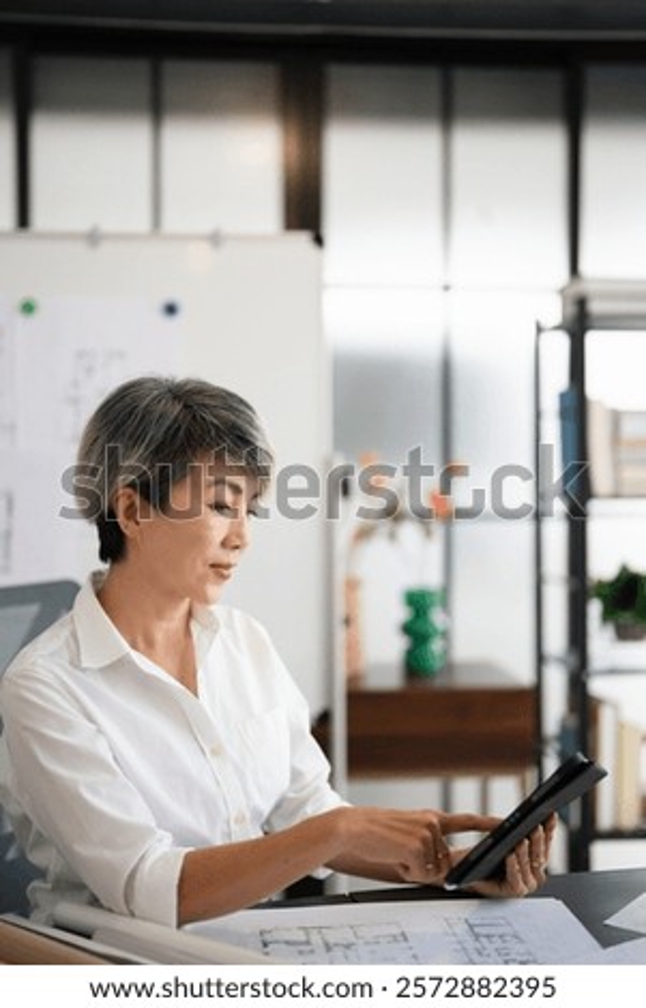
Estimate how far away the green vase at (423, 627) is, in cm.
238.3
